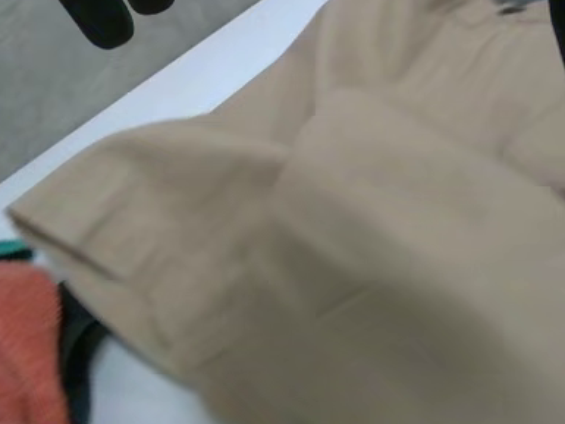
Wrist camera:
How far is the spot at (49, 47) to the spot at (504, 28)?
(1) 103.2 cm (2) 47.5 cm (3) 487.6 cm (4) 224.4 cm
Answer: (2) 47.5 cm
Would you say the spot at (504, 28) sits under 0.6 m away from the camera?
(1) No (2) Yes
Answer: (2) Yes
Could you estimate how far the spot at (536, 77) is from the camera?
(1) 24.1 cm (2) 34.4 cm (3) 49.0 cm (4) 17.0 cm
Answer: (2) 34.4 cm
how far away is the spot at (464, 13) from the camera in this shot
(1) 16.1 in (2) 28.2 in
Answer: (1) 16.1 in
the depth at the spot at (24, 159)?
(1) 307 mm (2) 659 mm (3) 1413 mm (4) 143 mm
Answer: (2) 659 mm
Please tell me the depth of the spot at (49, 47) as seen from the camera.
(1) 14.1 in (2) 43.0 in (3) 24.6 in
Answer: (3) 24.6 in
